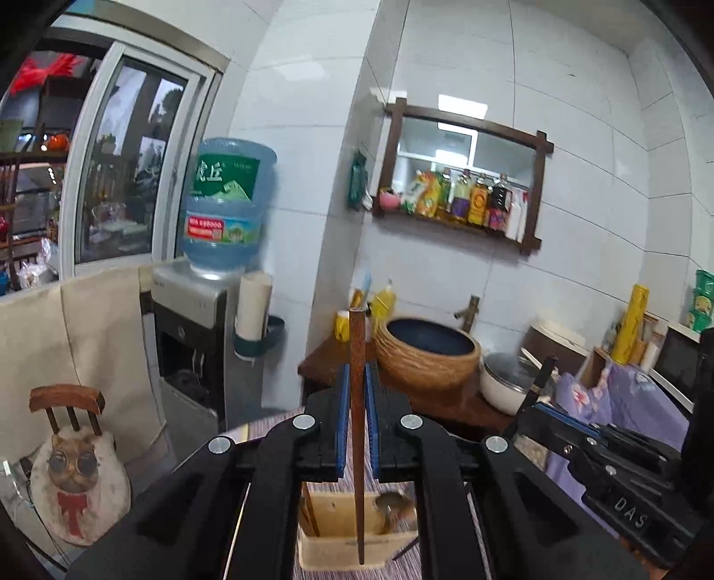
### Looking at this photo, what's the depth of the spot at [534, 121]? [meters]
About 0.844 meters.

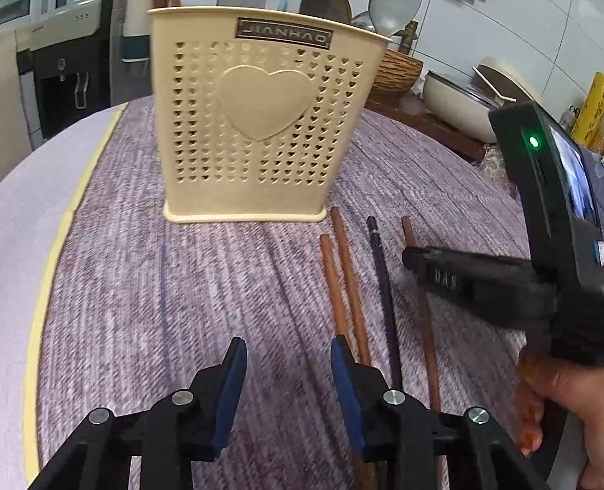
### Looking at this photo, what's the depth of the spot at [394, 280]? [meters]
About 0.206 meters.

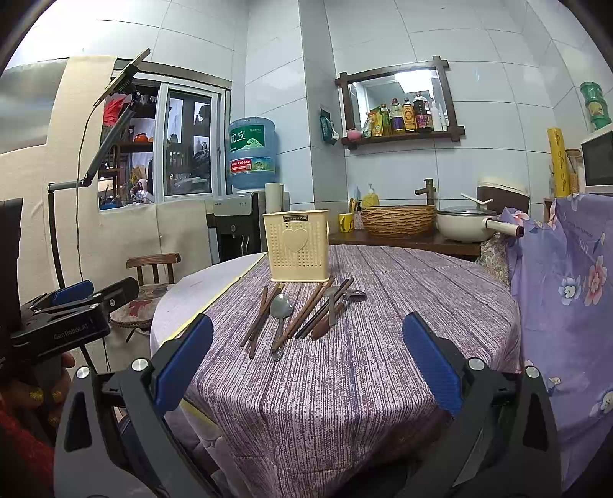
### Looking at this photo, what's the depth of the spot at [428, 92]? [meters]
About 1.037 meters.

